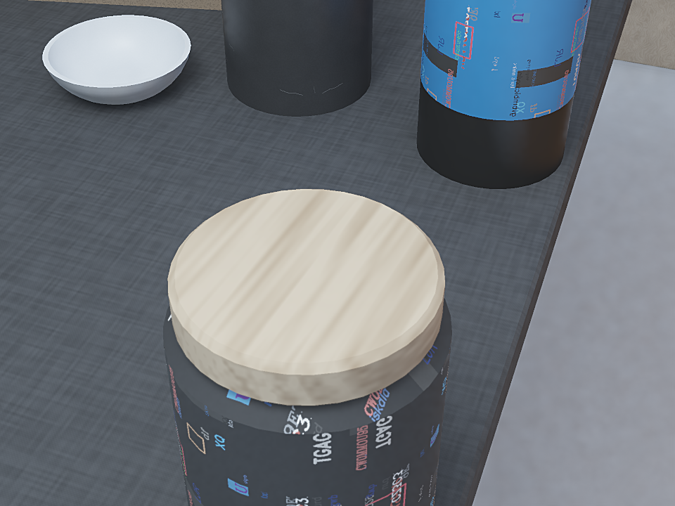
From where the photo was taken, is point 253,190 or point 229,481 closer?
point 229,481

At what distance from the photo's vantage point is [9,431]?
38.2cm

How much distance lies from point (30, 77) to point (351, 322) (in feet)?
1.279

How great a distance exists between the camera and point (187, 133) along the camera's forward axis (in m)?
0.536

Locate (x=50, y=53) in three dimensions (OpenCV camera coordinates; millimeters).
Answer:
(-157, -109, 556)

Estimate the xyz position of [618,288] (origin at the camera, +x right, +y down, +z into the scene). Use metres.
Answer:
(0.397, 0.050, 1.432)

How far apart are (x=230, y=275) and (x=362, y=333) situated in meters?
0.041

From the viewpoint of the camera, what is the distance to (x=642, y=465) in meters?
1.196

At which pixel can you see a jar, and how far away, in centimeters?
(308,354), 24.5 centimeters

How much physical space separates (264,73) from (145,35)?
94 millimetres

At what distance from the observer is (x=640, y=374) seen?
1.307m

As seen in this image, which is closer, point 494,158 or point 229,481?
point 229,481

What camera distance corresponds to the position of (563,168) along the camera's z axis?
1.682ft

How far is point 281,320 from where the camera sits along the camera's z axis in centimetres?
25.4

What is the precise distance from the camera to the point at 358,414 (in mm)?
254

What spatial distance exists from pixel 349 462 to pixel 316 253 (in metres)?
0.056

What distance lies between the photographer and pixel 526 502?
1.155 meters
